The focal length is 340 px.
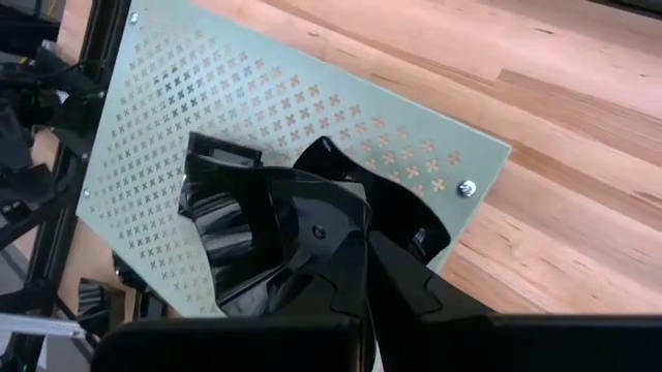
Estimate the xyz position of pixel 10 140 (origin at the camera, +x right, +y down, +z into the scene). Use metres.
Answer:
(-0.333, -0.048, 0.339)

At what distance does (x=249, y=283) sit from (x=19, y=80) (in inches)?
21.15

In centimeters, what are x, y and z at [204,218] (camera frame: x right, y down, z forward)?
(-6.5, 1.5, 16.3)

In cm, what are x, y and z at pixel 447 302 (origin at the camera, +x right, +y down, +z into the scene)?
(2.0, 2.1, 6.1)

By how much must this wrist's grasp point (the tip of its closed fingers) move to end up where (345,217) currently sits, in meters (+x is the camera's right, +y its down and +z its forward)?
(-0.007, -0.007, 0.021)

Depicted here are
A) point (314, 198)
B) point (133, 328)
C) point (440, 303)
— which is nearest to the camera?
point (133, 328)

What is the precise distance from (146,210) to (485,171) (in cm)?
27.0

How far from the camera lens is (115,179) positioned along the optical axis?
304 mm

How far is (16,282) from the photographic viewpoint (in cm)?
62.5

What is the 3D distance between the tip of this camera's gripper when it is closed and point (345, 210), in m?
0.024

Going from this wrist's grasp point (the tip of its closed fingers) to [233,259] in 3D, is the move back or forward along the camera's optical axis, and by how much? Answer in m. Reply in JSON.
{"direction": "forward", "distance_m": 0.051}

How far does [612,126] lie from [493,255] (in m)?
0.144

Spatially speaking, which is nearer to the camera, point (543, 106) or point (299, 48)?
point (543, 106)

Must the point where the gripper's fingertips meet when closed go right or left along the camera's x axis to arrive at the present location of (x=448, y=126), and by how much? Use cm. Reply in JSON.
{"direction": "right", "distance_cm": 4.9}

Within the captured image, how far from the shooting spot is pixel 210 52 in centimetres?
24.8

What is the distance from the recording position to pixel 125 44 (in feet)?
0.947

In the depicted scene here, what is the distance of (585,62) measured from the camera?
275 millimetres

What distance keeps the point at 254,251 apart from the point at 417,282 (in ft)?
0.341

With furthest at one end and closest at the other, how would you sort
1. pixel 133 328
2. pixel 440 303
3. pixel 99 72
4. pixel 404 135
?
pixel 99 72, pixel 404 135, pixel 440 303, pixel 133 328

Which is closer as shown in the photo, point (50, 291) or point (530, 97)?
point (530, 97)

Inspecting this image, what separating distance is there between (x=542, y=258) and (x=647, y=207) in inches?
3.37

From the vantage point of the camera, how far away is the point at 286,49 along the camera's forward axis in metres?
0.219

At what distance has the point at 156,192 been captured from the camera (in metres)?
0.283

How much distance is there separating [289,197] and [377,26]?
0.902 ft

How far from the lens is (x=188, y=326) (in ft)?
0.114

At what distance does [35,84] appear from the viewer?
483 millimetres
